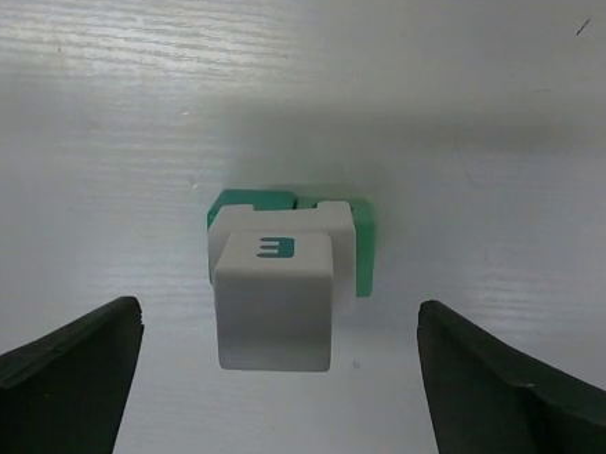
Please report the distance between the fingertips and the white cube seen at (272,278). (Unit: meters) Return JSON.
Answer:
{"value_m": 0.018}
